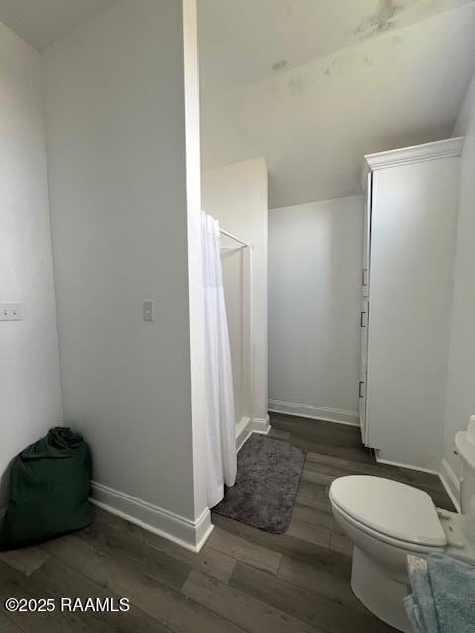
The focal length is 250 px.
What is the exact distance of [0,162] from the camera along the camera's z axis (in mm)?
1263

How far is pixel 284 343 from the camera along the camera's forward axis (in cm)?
272

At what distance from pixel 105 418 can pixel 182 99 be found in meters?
1.66

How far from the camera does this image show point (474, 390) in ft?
4.39

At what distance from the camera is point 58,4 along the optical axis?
1175 mm

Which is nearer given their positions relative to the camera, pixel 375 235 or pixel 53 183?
pixel 53 183

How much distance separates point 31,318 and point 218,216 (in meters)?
1.67

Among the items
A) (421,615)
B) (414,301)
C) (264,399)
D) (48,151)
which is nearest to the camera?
(421,615)

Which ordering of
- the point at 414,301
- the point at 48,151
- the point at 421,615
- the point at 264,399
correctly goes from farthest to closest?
1. the point at 264,399
2. the point at 414,301
3. the point at 48,151
4. the point at 421,615

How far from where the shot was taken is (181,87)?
42.1 inches

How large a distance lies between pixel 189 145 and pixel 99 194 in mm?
575

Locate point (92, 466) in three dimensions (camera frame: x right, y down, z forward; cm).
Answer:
(-87, 90, 149)

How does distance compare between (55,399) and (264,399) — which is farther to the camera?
(264,399)

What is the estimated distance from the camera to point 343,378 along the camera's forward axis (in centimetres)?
248

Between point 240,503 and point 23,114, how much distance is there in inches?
99.8

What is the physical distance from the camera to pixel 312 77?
4.81ft

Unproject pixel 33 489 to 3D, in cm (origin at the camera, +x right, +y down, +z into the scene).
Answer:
(-104, 88, 126)

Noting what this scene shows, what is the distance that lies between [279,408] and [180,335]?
1986mm

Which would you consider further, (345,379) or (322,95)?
(345,379)

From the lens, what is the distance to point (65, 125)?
1.38 metres

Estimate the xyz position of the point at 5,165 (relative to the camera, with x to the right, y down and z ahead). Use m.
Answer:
(-1.20, -0.78, 1.28)

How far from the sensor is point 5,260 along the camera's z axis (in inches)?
50.8

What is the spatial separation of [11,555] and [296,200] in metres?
3.18
